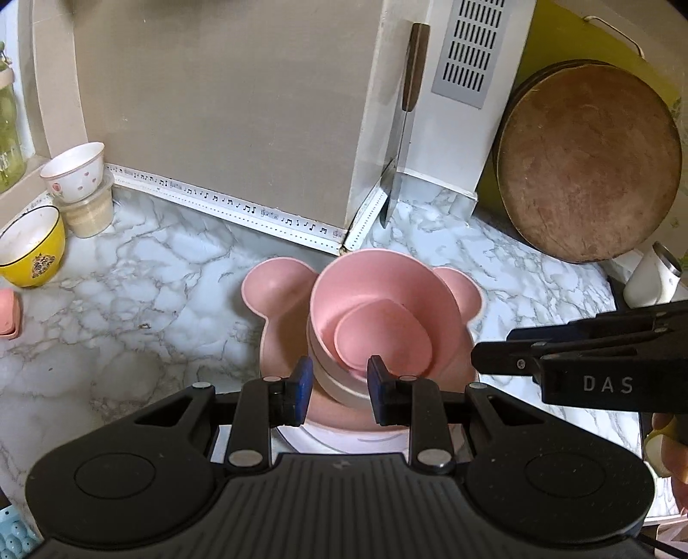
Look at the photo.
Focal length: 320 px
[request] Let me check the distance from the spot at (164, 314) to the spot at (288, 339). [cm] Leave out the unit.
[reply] 15.9
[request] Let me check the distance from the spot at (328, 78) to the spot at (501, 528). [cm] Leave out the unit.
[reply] 29.6
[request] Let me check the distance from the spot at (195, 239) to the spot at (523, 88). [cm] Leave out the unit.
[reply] 52.6
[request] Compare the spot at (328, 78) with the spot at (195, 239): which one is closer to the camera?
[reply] spot at (328, 78)
